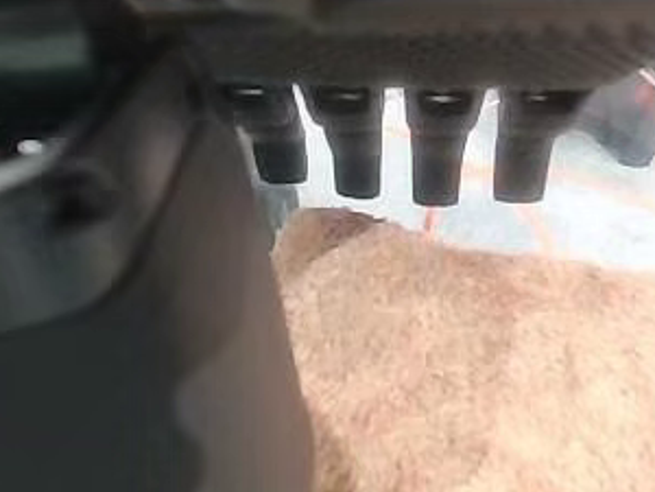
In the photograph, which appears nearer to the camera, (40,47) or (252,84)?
(40,47)

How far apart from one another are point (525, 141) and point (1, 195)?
0.338ft

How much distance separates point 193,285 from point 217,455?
0.019m

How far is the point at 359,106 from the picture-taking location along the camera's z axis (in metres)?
0.131

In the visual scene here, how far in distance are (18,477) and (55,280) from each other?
0.065ft

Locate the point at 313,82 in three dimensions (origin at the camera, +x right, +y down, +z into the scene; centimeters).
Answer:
(-0.2, -1.9, 7.6)

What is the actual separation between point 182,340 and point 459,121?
0.085 m

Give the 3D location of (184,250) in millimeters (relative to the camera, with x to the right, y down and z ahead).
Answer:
(-12, 0, 58)

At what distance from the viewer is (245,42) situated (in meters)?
0.063

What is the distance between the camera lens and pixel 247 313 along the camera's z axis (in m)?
0.067

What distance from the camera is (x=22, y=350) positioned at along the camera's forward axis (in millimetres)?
54

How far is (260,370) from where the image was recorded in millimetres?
70

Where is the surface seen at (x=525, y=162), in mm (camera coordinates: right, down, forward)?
(40, -17, 129)

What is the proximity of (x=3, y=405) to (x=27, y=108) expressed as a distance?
2.4 centimetres

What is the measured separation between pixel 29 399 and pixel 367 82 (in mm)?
49

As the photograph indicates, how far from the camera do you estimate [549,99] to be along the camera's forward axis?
0.376 feet

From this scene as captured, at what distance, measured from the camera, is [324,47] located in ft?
0.219

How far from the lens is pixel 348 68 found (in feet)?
0.240

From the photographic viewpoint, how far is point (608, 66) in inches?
2.88

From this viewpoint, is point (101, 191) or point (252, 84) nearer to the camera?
point (101, 191)

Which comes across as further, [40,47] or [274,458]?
[274,458]
